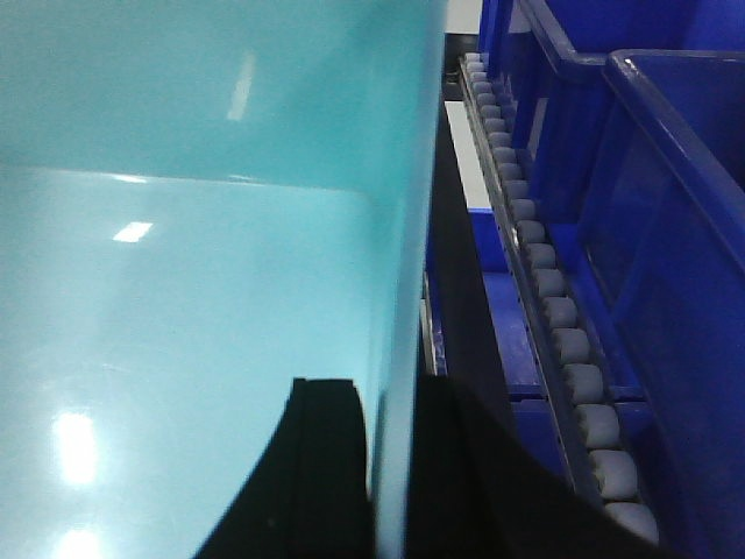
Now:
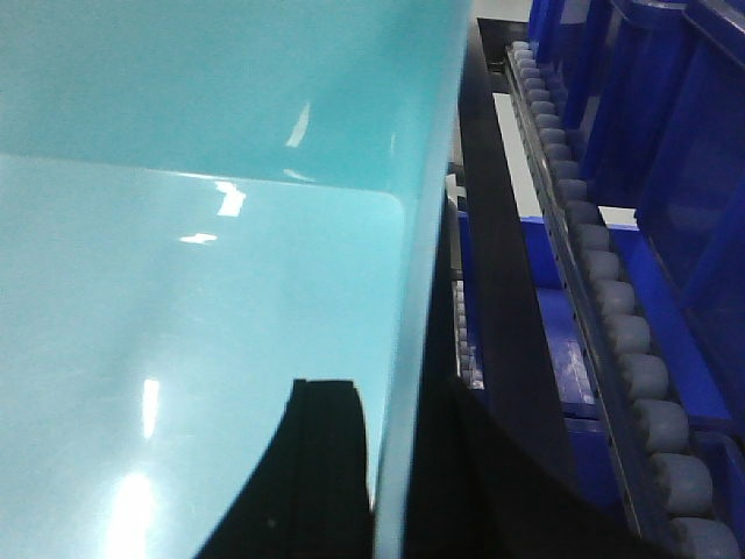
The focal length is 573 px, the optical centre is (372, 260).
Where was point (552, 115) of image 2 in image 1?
[503, 132]
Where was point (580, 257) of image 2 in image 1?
[531, 275]
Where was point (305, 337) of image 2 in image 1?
hidden
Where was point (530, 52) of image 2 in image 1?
[481, 65]
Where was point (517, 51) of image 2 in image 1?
[469, 63]
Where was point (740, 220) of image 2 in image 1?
[652, 257]
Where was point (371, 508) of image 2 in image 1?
on the gripper
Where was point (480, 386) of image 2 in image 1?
hidden
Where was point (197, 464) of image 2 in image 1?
hidden
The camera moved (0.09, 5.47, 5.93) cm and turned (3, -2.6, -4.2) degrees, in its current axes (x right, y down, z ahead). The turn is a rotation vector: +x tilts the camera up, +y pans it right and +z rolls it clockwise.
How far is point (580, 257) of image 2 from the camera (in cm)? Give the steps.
Match in image 1: (531, 275)
Lens distortion: small
With the camera's turn undone = (531, 275) rotated by (-3, 2.6, 4.2) degrees = (557, 318)
Shift in y = 318 - 257 = 61 px
Pixels from centre = 318 - 260 = 58 px
Depth = (focal length * move down - pixels from centre * move ahead) / shift = (573 * 5.47 - 58 * 5.93) / 61 = (3134.31 - 343.94) / 61 = 2790.37 / 61 = 45.7 cm
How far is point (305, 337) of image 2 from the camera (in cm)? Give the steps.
Match in image 1: hidden, so can't triangulate
Estimated depth ~ 20.2 cm
